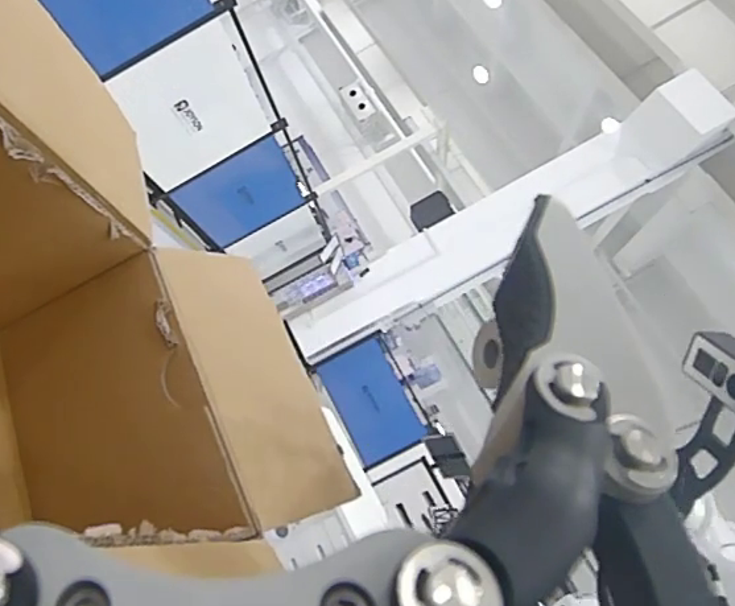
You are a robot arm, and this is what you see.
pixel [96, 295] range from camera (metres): 0.48
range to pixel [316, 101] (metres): 8.26
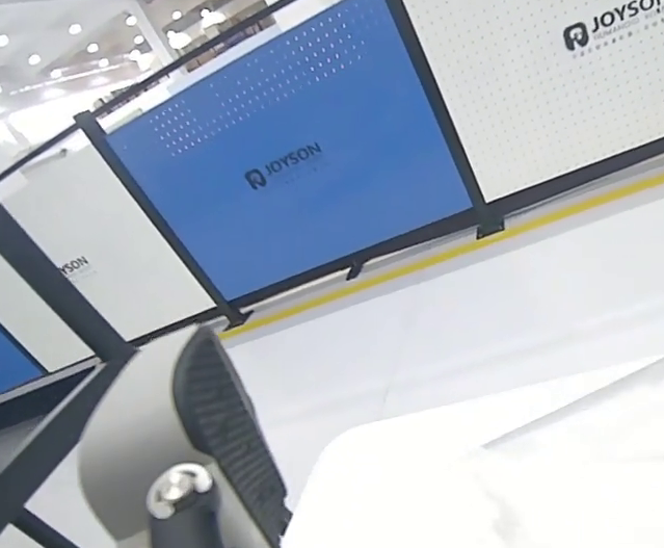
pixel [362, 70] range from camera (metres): 2.13
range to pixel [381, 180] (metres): 2.33
